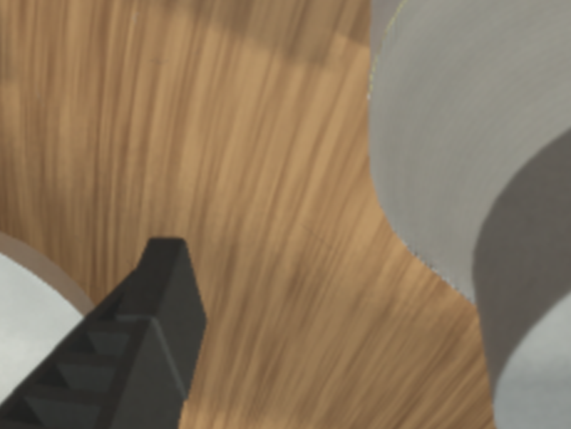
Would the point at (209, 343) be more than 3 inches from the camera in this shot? yes
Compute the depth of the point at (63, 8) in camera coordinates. 4.8 inches
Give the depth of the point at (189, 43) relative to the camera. 4.9 inches
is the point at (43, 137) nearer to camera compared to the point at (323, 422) yes
